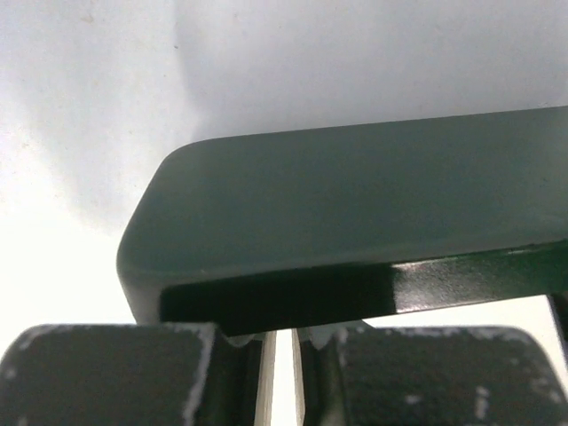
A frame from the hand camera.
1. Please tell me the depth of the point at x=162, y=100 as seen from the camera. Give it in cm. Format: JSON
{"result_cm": 12.0}
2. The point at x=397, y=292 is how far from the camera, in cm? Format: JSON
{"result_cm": 6.9}
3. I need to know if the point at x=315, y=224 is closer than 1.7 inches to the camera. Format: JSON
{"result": false}
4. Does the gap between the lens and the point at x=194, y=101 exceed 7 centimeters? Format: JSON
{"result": true}
